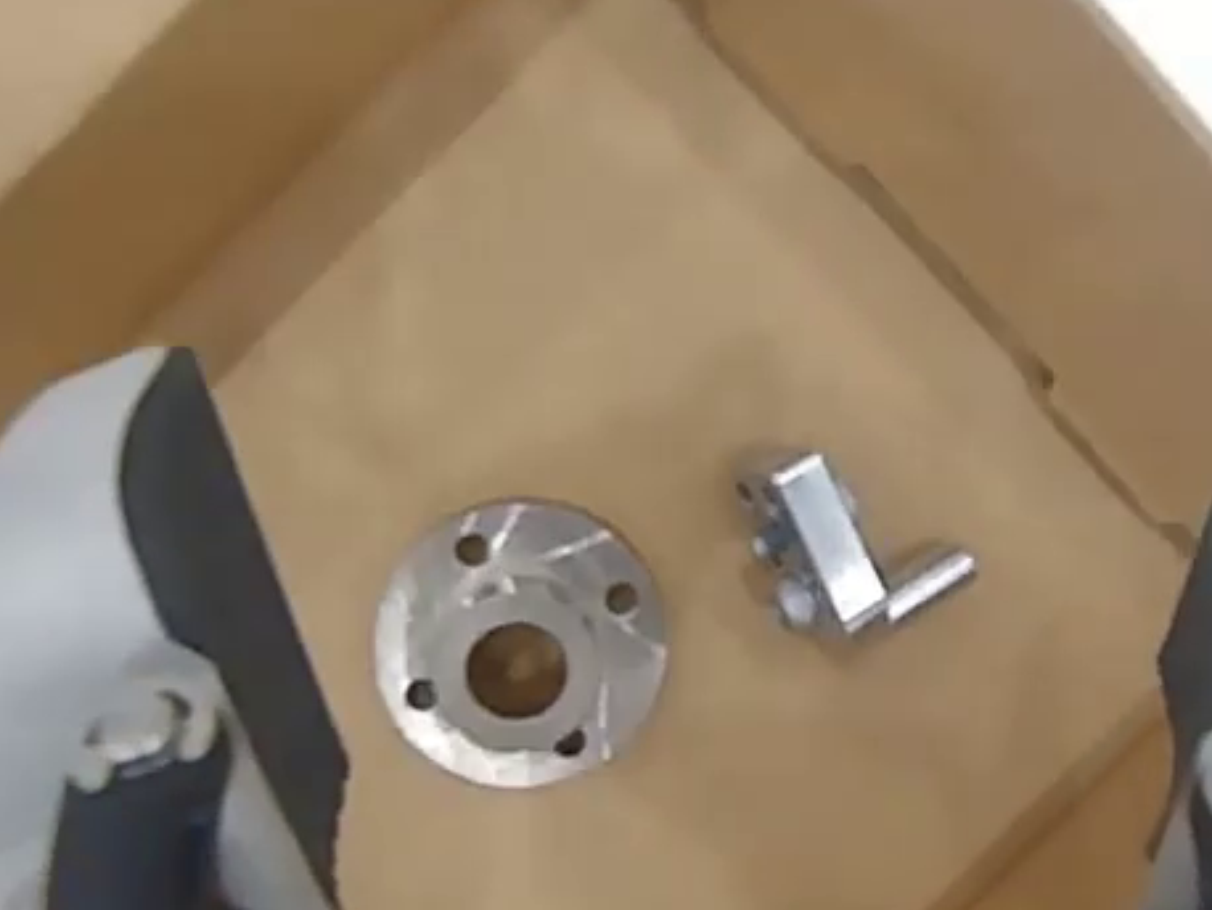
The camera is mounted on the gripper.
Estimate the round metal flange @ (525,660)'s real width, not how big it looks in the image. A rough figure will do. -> Around 6 cm across.
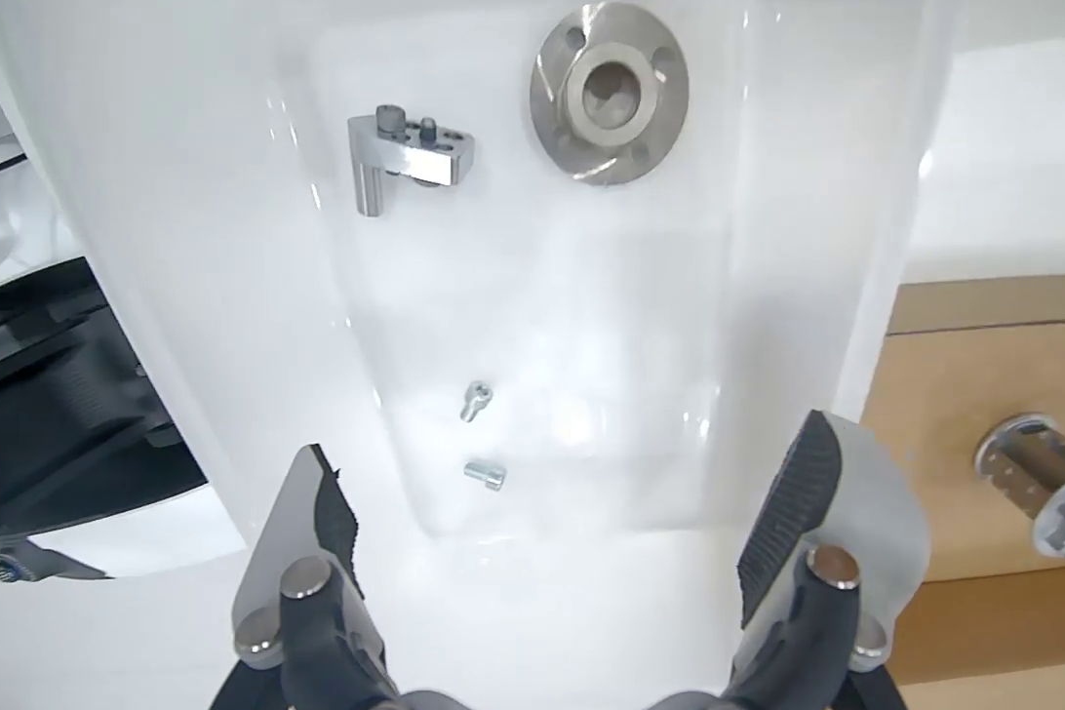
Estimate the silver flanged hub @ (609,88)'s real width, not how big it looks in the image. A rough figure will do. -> Around 6 cm across.
